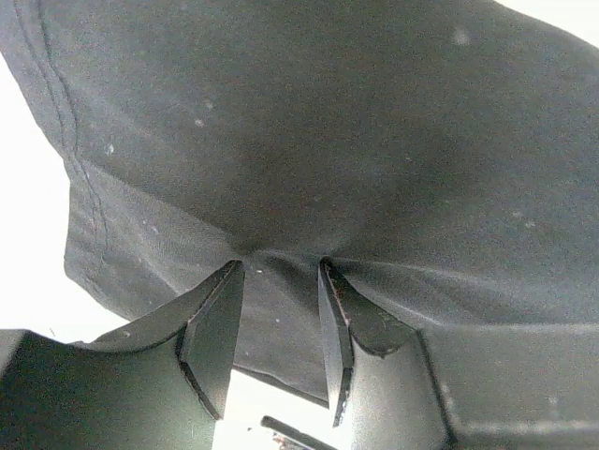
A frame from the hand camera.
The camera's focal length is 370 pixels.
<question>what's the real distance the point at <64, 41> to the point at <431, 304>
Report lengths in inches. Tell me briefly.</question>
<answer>6 in or so.</answer>
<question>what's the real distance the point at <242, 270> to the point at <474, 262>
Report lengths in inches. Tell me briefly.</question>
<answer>3 in or so.</answer>
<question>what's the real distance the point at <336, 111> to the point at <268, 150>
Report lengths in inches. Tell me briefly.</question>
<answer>1 in or so.</answer>
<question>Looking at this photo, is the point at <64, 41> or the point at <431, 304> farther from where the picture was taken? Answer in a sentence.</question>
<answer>The point at <431, 304> sits farther back.</answer>
